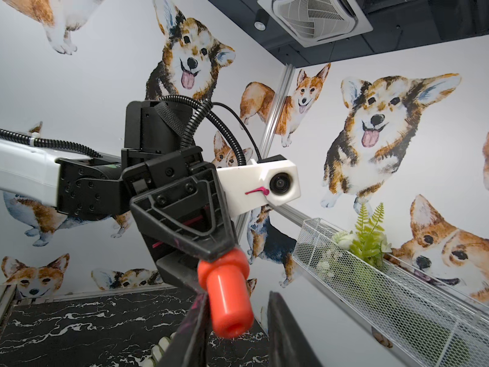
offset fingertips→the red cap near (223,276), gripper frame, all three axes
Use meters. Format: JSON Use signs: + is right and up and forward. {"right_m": -0.009, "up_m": 0.007, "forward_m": 0.008}
